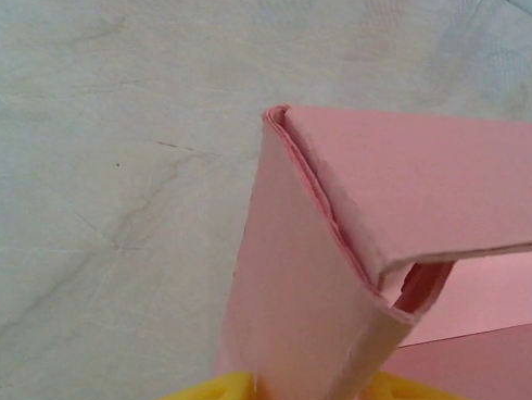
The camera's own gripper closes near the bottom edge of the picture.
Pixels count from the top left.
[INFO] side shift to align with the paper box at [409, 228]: 0.5 in to the right
